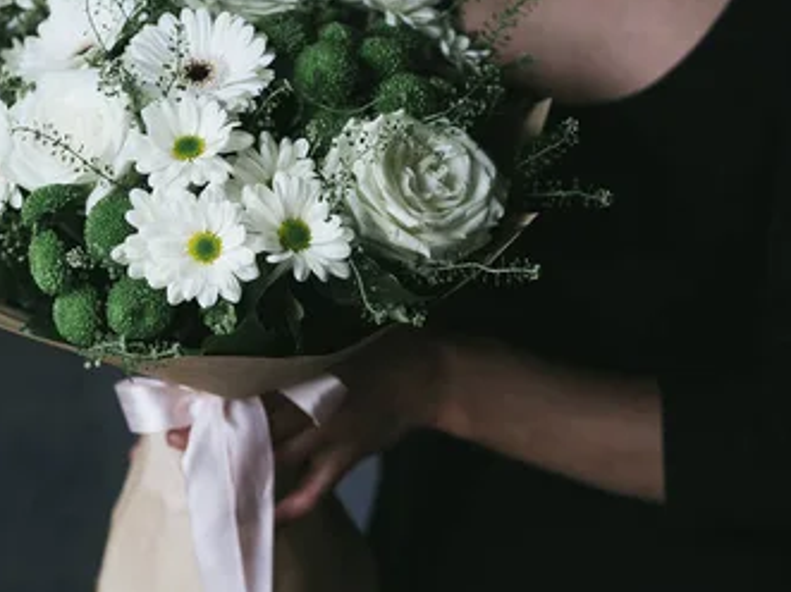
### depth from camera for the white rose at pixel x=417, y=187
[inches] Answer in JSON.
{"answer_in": 35.1}

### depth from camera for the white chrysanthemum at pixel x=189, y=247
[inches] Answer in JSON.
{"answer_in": 34.0}

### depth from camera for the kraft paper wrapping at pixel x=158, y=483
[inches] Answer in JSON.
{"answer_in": 41.6}

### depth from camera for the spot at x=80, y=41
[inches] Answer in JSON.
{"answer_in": 36.9}

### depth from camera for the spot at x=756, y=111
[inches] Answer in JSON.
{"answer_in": 41.1}

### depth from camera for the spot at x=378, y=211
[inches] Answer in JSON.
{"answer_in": 34.9}

